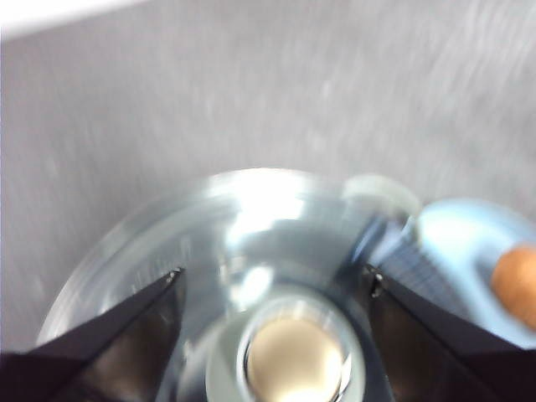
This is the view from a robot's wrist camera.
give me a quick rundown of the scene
A shiny, round, lid-like metal object with a round tan-topped piece in its middle sits on a grey surface, with dark gripper fingers coming in from the bottom left and right. At the right edge there's a light blue rounded item with something orange on it, and a dark blue-grey piece next to it.
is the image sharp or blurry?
It's blurry, with soft edges throughout most of the frame.
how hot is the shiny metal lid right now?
Can't tell its temperature from a photo.
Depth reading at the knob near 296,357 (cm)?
15.7 cm
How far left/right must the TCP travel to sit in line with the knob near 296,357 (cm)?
0.9 cm to the right
